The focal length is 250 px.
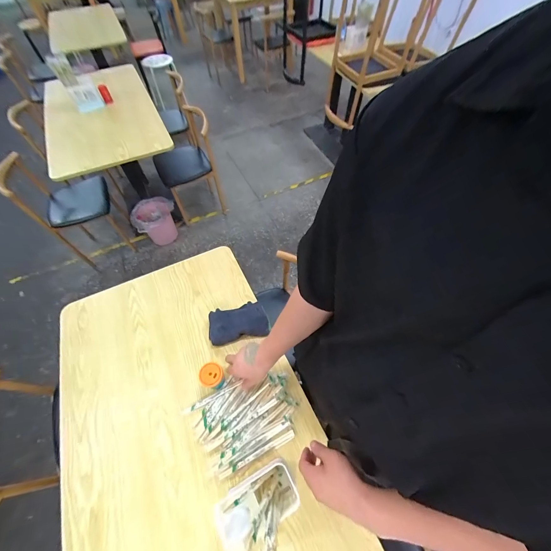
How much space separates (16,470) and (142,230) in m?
1.272

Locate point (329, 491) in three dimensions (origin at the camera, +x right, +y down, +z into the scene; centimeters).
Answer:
(8.2, 33.0, 38.6)

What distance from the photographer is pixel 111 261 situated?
5.326ft

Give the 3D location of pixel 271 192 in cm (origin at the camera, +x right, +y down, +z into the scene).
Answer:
(-3.2, -67.0, 203.8)

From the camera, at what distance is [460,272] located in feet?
0.662

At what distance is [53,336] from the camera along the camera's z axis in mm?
1423

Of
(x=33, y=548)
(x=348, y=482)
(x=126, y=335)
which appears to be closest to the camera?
(x=348, y=482)

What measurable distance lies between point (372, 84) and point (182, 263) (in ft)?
5.140

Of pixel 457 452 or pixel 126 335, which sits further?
pixel 126 335

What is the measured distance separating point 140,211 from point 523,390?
6.205 feet

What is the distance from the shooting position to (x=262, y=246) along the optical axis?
1.769 meters

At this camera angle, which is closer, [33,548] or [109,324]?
[109,324]

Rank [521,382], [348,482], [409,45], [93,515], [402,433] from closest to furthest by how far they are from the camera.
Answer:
[521,382] < [402,433] < [348,482] < [93,515] < [409,45]

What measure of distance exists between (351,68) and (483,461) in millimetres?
2072

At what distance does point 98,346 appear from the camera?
0.738 meters

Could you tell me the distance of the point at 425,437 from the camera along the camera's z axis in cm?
27.4

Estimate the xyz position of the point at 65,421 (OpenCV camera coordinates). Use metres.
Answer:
(-0.527, 0.366, 0.634)

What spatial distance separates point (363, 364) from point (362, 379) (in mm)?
22

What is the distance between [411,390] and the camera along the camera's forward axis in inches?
10.81

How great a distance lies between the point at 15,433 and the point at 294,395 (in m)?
1.411

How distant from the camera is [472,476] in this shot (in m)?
0.242

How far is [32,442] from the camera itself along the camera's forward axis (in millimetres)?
1185

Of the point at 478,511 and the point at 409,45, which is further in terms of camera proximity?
the point at 409,45
